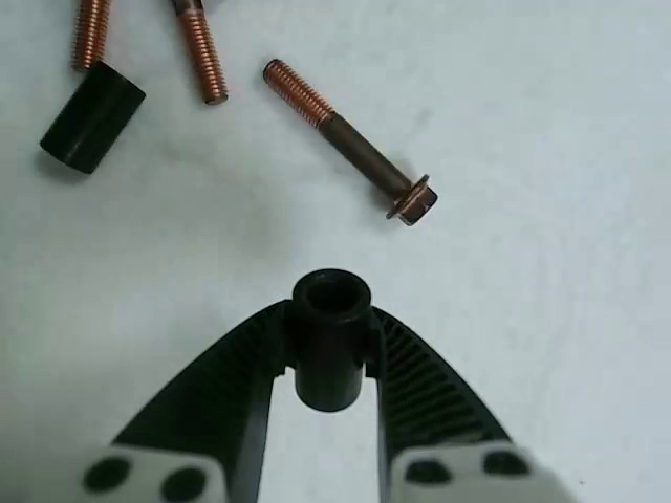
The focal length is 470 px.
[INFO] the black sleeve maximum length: 4.1 centimeters
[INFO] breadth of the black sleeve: 2.1 centimeters
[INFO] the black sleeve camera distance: 11.8 centimeters
